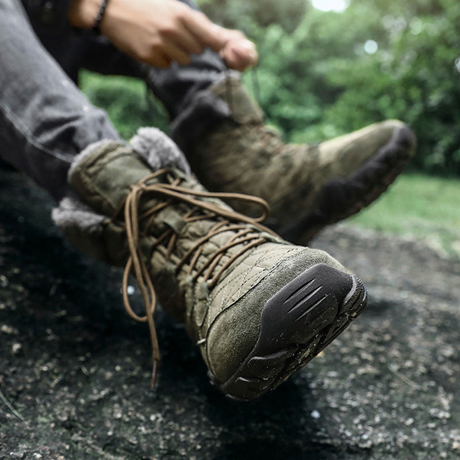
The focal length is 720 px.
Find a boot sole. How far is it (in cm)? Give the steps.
Pixel: (296, 329)
Endpoints: (229, 397), (349, 275)
Span in the image = sqrt((349 - 229)^2 + (397 - 275)^2) = 171 px
True span: about 12.4 cm
Distance = focal length * true span / span in the image = 720 * 12.4 / 171 = 52.2 cm
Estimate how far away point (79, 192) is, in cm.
65.5
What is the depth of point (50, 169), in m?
0.662
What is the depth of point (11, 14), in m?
0.678
